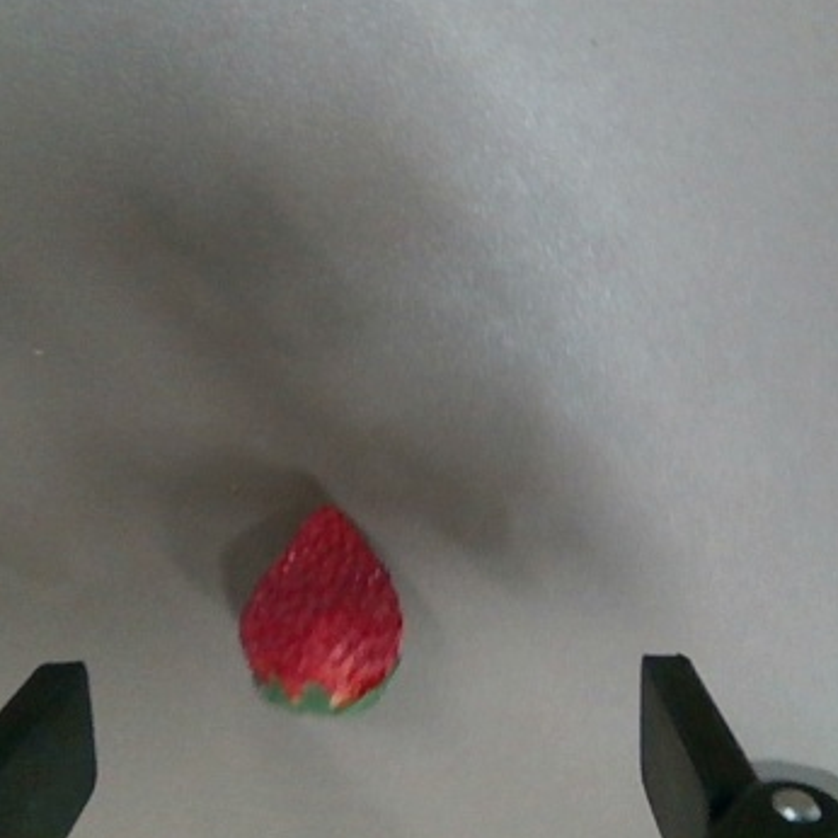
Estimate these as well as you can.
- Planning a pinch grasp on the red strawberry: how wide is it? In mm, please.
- 31 mm
